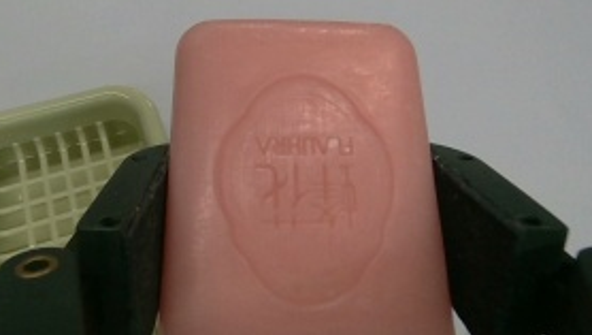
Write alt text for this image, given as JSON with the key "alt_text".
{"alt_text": "A pink bar of soap held between two dark gripper fingers, with a pale slotted dish behind it on a light surface"}
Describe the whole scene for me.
A pink bar of soap with an embossed oval emblem is held between two dark gripper fingers. Behind it on the left is part of a pale yellow-green dish with a grid of openings. The background is a plain, light grey surface.
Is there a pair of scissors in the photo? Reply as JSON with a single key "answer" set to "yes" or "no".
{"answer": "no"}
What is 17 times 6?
It's 102.
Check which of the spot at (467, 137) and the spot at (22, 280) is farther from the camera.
spot at (467, 137)
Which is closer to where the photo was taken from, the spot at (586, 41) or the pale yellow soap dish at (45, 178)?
pale yellow soap dish at (45, 178)
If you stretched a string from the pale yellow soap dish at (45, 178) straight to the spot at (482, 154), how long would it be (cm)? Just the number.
20.1
